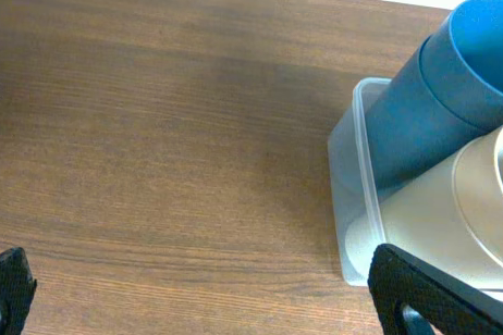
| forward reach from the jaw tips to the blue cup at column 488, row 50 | 18.9cm |
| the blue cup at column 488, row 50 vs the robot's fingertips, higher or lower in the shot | higher |
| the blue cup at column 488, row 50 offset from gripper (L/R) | 20.9cm to the right |
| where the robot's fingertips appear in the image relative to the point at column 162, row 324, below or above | above |
